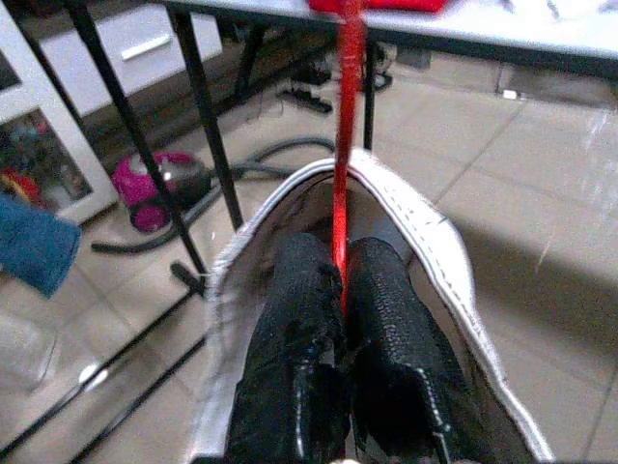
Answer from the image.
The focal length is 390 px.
**Out of the spot at (436, 36) and the spot at (247, 81), which is closer in?
[1] the spot at (436, 36)
[2] the spot at (247, 81)**
[1] the spot at (436, 36)

**Say which is nearer to the lens: the spot at (605, 422) or the spot at (25, 227).
[1] the spot at (25, 227)
[2] the spot at (605, 422)**
[1] the spot at (25, 227)

**Estimate how far from the lens the spot at (44, 396) is.
[1] 874 mm
[2] 416 mm**
[1] 874 mm

